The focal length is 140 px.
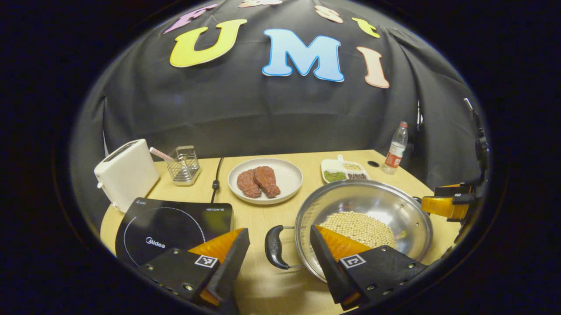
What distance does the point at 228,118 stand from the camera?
51.2 centimetres

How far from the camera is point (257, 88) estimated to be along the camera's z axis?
0.48 meters

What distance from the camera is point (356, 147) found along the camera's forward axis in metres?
0.71

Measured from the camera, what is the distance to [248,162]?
0.46 meters

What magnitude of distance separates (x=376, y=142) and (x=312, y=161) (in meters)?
0.53

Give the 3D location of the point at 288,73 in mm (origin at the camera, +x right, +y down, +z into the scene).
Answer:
(33, -405, 468)

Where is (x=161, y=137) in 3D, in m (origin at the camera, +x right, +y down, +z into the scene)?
(-0.537, -0.122, 0.462)

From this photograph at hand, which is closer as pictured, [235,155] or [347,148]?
[235,155]

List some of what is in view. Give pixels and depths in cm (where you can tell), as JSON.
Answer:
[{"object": "steel pot", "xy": [373, 198], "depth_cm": 26.4}, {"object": "black cord", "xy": [215, 181]}, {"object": "white toaster", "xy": [124, 173]}, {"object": "wire basket", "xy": [183, 164]}, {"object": "black induction cooktop", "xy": [171, 225], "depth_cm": 18.3}]

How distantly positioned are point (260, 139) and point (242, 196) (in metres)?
0.34

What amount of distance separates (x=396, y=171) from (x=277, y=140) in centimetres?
54.8

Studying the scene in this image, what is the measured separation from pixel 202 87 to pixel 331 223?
654 mm

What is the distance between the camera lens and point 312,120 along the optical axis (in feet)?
1.94

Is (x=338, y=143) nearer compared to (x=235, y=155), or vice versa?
(x=235, y=155)

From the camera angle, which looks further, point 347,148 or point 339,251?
point 347,148

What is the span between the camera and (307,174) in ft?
1.45

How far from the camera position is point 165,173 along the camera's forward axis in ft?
1.40

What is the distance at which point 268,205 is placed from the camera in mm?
322
